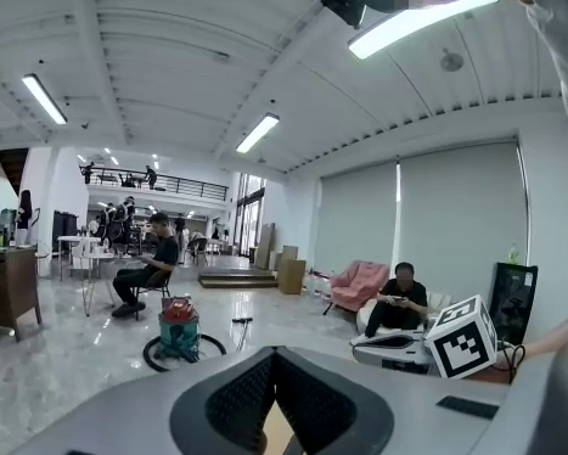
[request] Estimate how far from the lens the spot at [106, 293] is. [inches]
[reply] 74.9
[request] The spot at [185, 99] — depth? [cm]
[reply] 219.8
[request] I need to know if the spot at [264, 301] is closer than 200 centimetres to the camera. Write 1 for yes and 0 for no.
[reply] 0
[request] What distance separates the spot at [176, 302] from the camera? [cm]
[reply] 121.7
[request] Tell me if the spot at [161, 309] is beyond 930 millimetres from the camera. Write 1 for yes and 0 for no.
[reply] 1
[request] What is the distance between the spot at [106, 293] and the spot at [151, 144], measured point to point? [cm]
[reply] 295.0
